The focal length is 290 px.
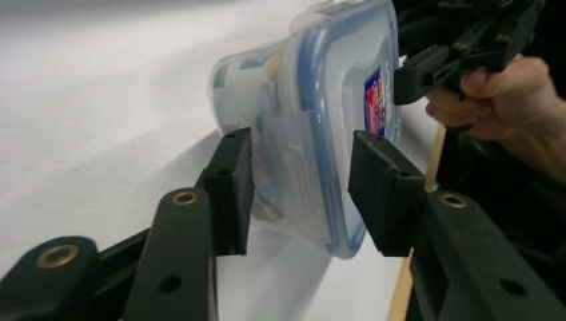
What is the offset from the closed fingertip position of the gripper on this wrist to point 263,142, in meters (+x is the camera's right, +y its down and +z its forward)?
(-0.018, -0.014, 0.001)

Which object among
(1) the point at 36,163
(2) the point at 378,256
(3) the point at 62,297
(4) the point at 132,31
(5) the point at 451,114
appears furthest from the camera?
(5) the point at 451,114

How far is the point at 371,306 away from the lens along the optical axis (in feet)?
0.532

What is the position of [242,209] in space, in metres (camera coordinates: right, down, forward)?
(-0.012, 0.014, 0.085)

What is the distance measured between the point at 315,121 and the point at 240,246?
4.6 centimetres

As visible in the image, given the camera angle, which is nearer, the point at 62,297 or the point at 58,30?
the point at 62,297

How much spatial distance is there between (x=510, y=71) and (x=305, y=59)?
0.184m

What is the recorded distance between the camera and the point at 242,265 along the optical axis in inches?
5.08

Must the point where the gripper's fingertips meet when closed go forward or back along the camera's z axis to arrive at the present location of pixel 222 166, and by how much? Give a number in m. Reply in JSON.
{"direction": "back", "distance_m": 0.029}

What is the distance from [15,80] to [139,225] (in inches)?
2.87

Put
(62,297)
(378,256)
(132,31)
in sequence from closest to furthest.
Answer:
(62,297)
(132,31)
(378,256)

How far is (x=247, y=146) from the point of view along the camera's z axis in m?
0.102

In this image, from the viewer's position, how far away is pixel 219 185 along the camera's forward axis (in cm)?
7.9

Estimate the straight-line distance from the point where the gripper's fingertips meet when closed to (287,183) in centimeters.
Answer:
0.9

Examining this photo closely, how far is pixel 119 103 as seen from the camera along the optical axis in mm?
131

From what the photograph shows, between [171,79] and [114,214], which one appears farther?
[171,79]

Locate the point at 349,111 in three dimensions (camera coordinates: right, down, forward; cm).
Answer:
(2.7, -1.9, 11.6)

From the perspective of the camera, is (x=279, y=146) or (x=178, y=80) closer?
(x=279, y=146)

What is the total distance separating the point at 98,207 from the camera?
106mm

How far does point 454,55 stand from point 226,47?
14.5cm

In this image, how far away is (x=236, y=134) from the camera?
10.5 cm

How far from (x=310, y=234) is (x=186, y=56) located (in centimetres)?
12.4

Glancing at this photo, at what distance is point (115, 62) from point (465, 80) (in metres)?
0.215

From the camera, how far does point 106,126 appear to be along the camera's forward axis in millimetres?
123

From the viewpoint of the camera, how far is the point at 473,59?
0.570ft

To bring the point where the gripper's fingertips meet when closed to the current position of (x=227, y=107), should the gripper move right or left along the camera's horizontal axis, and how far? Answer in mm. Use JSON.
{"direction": "left", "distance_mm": 34}

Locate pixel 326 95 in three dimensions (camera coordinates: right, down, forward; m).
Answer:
(0.015, -0.022, 0.097)
